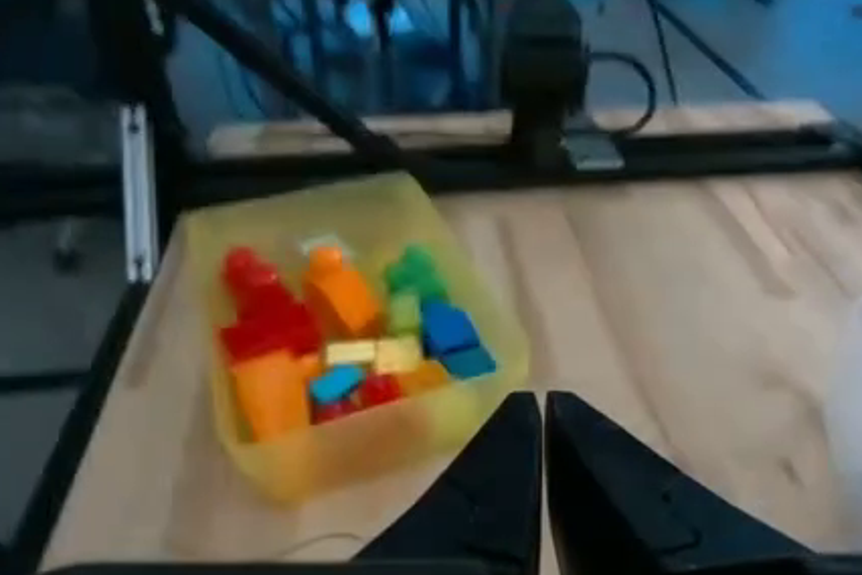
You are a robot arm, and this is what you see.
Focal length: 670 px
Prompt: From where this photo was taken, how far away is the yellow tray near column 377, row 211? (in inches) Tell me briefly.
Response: The range from the camera to the yellow tray near column 377, row 211 is 22.7 inches.

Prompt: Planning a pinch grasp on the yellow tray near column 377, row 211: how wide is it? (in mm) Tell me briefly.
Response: The width of the yellow tray near column 377, row 211 is 193 millimeters.

